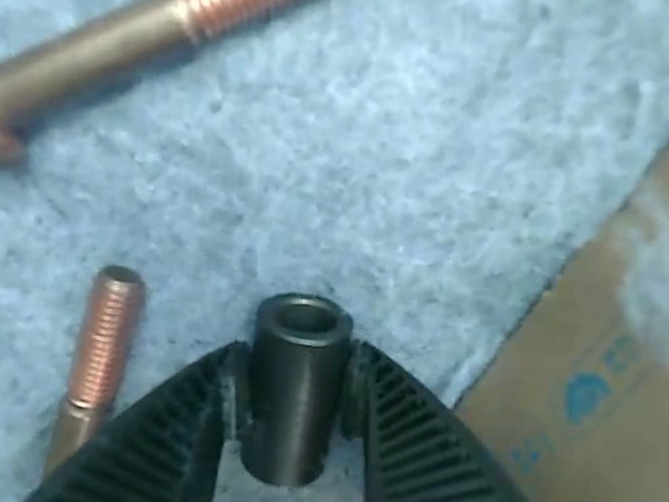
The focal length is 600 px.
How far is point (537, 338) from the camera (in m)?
0.111
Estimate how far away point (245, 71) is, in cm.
10.2
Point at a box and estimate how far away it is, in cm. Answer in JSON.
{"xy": [614, 371], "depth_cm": 8.9}
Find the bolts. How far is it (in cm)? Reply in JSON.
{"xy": [126, 42], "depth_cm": 9.3}
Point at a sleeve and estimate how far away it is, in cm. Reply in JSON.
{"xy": [295, 396], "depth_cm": 11.0}
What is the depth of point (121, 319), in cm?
11.6
